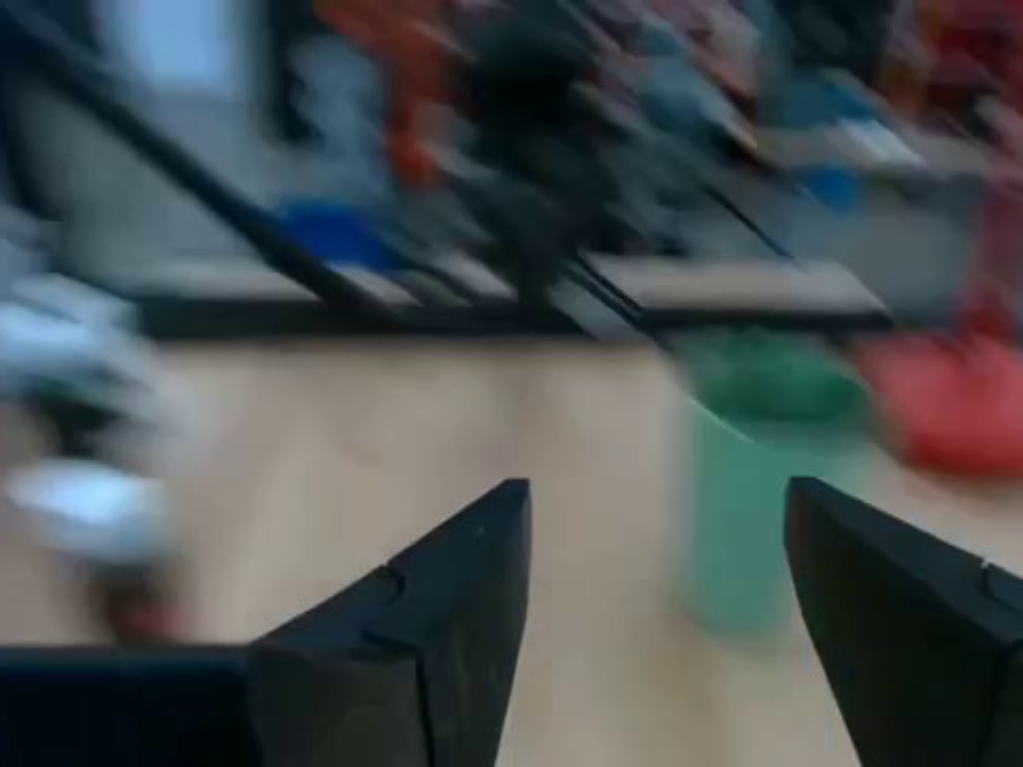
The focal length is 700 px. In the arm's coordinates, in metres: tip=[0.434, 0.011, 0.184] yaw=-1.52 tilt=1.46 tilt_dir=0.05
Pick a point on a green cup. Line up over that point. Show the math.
Green cup: pixel (761, 491)
Spot straight below the gripper: below the image
Offset right in the image: about 0.061 m
Offset up in the image: about 0.137 m
Image right, in the arm's axes = (cos(yaw), sin(yaw)) = (cos(-1.52), sin(-1.52)) = (0.051, -0.999)
Image up, in the arm's axes = (-sin(yaw), cos(yaw)) = (0.999, 0.051)
Move = offset right * image right + offset up * image up = 0.061 * (0.051, -0.999) + 0.137 * (0.999, 0.051) = (0.140, -0.054) m
New position = tip + move = (0.434, 0.011) + (0.140, -0.054) = (0.574, -0.043) m
Distance to move = sqrt(0.140^2 + (-0.054)^2) = 0.150 m
Lined up before the move (within 0.02 m)? 0.150 >= 0.02, so no
